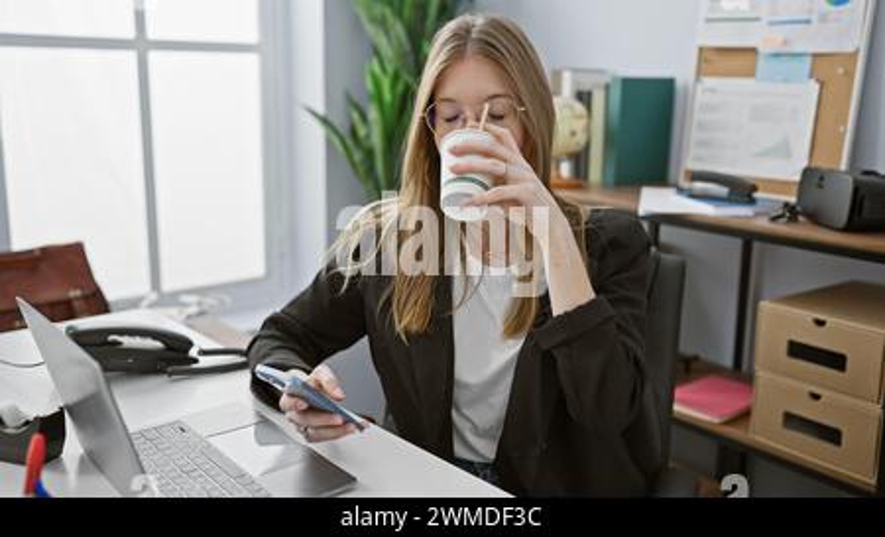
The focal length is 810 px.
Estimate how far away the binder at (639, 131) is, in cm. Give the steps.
Edge pixels: (641, 76), (637, 186)
Physical size across the line of sight ≈ 29.2 cm
Size in the image = √((641 - 637)² + (186 - 76)²) = 110 px
Depth = focal length · physical size / size in the image = 810 · 29.2 / 110 = 215.0 cm
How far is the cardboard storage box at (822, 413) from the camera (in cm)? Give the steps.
Edge pixels: (750, 409), (880, 447)
Physical size across the line of sight ≈ 27.7 cm
Size in the image = √((880 - 750)² + (447 - 409)²) = 135 px
Depth = focal length · physical size / size in the image = 810 · 27.7 / 135 = 166.2 cm
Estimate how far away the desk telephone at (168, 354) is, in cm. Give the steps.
Edge pixels: (73, 341), (245, 350)
Physical size across the line of sight ≈ 28.4 cm
Size in the image = √((245 - 73)² + (350 - 341)²) = 172 px
Depth = focal length · physical size / size in the image = 810 · 28.4 / 172 = 133.7 cm
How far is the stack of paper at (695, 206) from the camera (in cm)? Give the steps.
Edge pixels: (637, 201), (775, 201)
Physical size across the line of sight ≈ 31.0 cm
Size in the image = 775 - 637 = 138 px
Depth = focal length · physical size / size in the image = 810 · 31.0 / 138 = 182.0 cm
